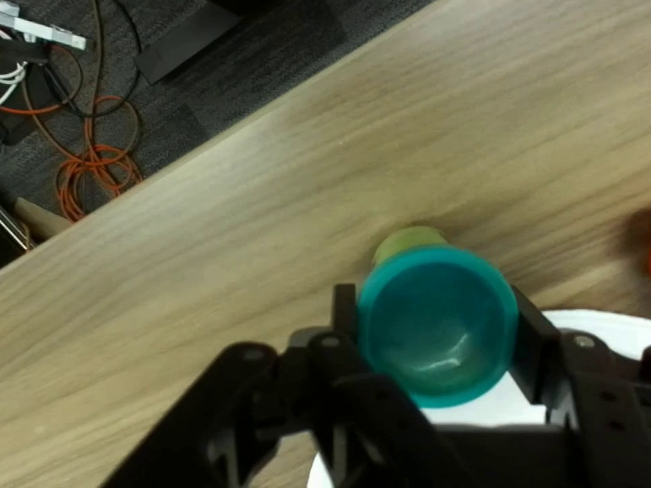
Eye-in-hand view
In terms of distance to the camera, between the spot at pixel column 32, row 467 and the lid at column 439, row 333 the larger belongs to the spot at pixel column 32, row 467.
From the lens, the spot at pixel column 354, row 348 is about 12.2 centimetres away.
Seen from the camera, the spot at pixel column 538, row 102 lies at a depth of 18.6 centimetres.
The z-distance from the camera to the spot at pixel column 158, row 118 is 127.8 centimetres.
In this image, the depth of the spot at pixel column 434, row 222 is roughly 20.4 centimetres.
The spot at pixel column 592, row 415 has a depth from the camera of 8.9 centimetres.
